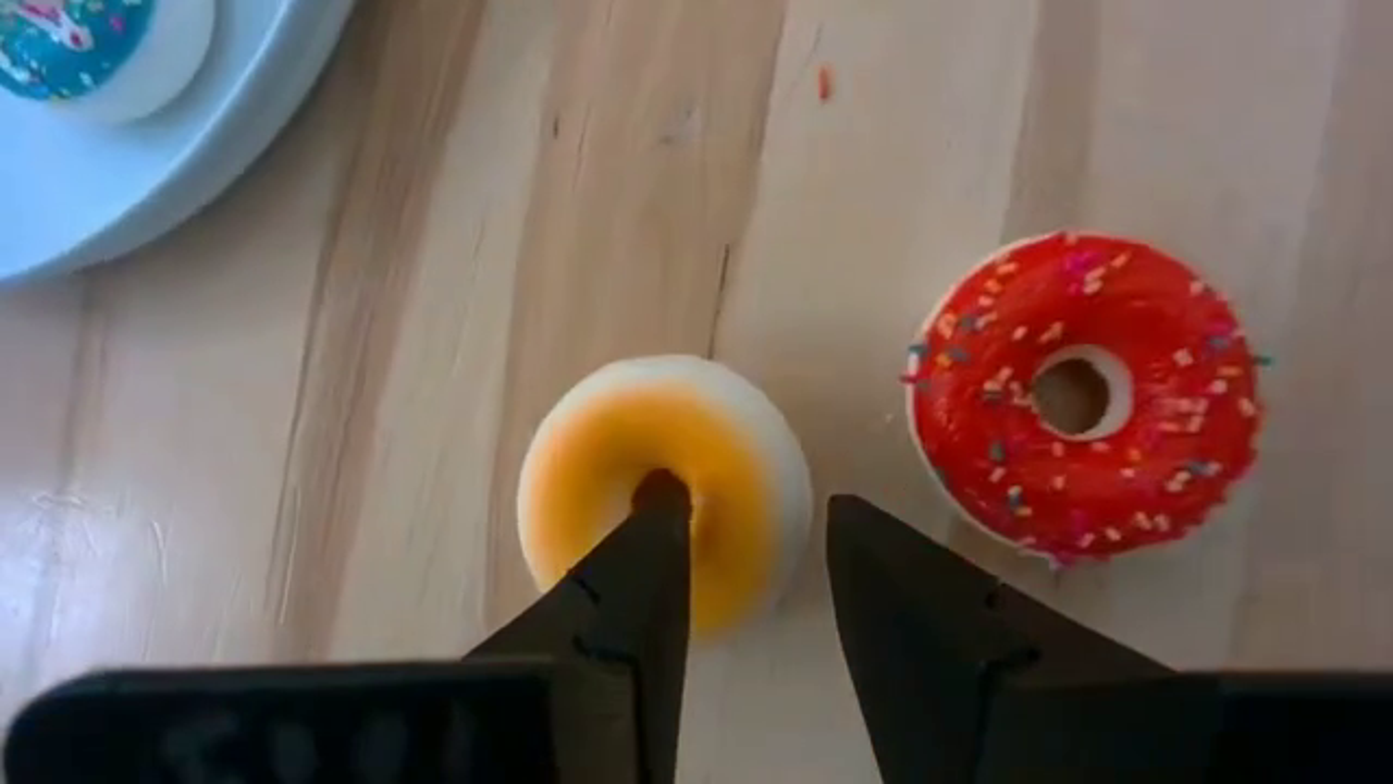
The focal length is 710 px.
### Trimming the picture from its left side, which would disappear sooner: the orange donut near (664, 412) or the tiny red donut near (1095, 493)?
the orange donut

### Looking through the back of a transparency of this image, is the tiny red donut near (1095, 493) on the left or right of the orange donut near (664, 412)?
left

